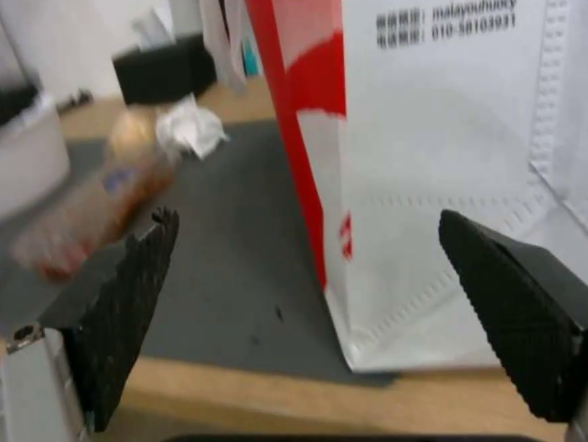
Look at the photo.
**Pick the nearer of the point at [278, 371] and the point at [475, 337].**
The point at [475, 337]

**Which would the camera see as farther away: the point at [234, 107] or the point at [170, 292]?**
The point at [234, 107]

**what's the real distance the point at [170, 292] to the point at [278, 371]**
141 mm

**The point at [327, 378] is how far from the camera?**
232 mm

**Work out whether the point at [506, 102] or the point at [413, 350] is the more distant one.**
The point at [413, 350]

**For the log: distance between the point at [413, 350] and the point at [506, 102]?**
121 mm

